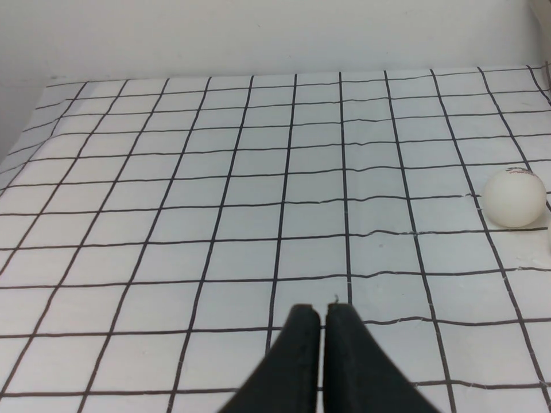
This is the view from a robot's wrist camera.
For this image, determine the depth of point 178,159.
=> about 453 mm
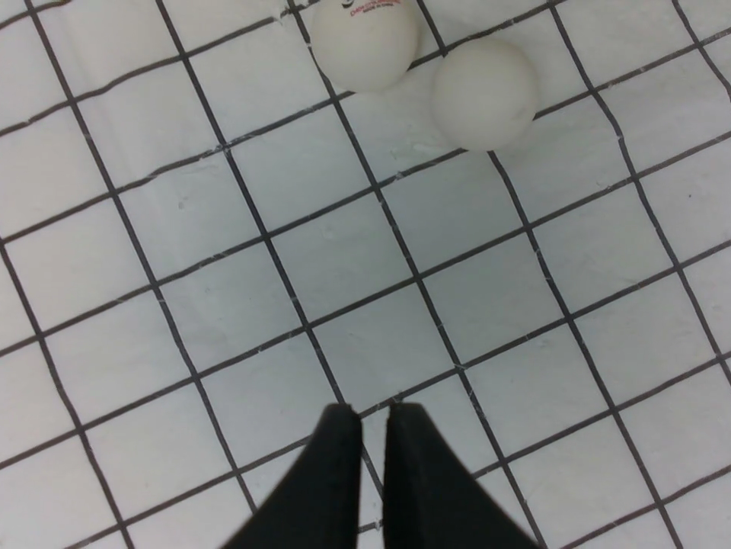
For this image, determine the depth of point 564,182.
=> about 273 mm
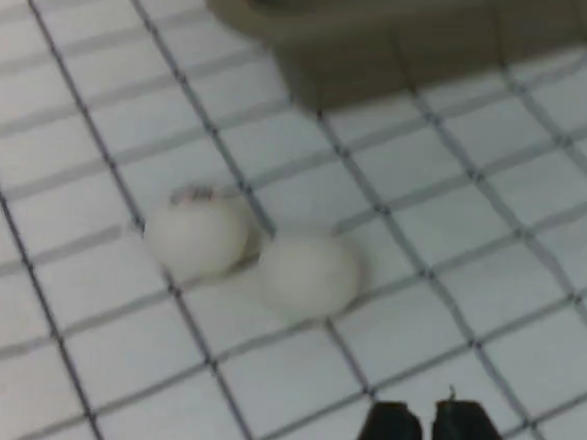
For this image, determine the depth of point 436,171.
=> about 452 mm
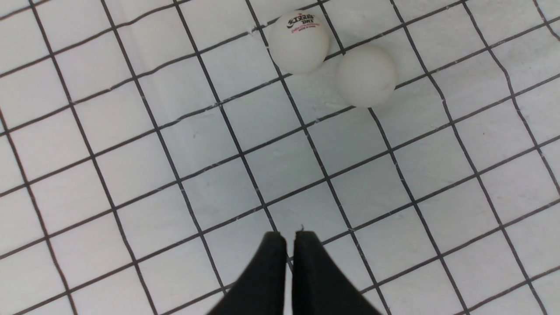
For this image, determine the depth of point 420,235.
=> about 267 mm
